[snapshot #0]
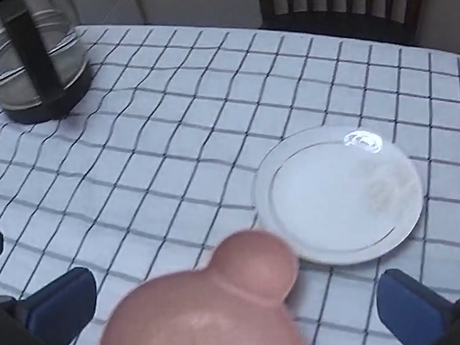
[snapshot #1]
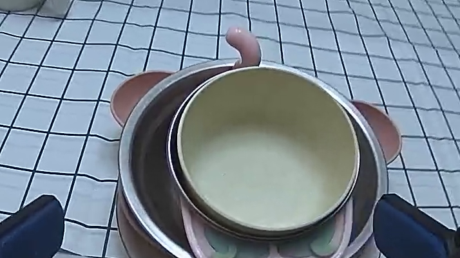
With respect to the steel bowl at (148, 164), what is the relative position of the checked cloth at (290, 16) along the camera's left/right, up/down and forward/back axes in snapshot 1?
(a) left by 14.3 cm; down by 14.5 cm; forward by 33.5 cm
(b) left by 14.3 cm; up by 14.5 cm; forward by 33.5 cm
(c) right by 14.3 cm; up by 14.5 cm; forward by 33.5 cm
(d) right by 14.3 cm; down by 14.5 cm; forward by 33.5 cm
c
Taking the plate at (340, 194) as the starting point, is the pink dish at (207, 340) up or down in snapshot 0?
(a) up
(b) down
b
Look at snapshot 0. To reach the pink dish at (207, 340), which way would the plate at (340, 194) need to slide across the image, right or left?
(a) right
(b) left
b
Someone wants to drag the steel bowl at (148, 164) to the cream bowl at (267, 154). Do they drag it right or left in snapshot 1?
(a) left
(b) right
b
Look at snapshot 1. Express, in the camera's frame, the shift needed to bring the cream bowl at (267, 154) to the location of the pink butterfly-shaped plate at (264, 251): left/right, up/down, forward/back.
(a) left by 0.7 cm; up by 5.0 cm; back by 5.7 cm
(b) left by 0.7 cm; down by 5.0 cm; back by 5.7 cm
b
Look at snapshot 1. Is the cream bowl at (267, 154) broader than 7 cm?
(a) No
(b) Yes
b
